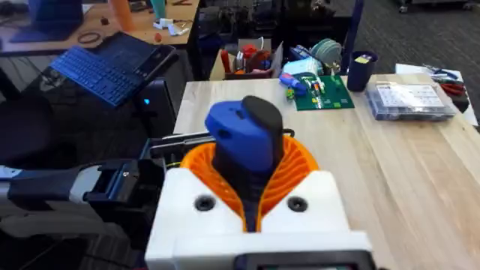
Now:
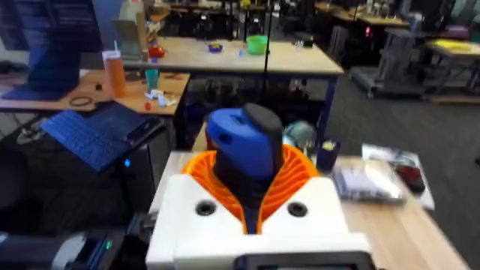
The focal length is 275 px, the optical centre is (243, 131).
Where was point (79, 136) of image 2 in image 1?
[90, 72]
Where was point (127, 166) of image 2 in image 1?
[147, 103]
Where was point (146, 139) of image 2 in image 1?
[159, 70]
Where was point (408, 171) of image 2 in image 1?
[450, 86]
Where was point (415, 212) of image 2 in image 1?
[461, 127]
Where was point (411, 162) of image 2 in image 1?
[453, 76]
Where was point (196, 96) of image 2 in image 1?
[209, 26]
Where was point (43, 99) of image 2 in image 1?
[50, 39]
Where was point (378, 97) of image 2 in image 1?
[413, 10]
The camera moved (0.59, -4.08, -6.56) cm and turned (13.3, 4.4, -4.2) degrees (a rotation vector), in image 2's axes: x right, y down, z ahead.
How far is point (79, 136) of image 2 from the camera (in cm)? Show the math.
Match in image 1: (90, 72)
Lens distortion: small
With the camera's turn undone = (90, 72) rotated by (-13.3, -4.4, 4.2) degrees = (68, 124)
Disparity in y = 124 - 136 = -12 px
Pixels from centre = 124 - 131 = -7 px
Depth = (focal length * move down - pixels from centre * move ahead) / disparity = (275 * (-4.08) - (-7) * (-6.56)) / (-12) = (-1122 - 45.92) / (-12) = -1167.92 / (-12) = 97.3 cm
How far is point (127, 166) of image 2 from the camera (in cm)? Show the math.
Match in image 1: (147, 103)
Lens distortion: small
With the camera's turn undone = (147, 103) rotated by (-13.3, -4.4, 4.2) degrees = (123, 159)
Disparity in y = 159 - 166 = -7 px, too small to triangulate
Depth: about 143.5 cm
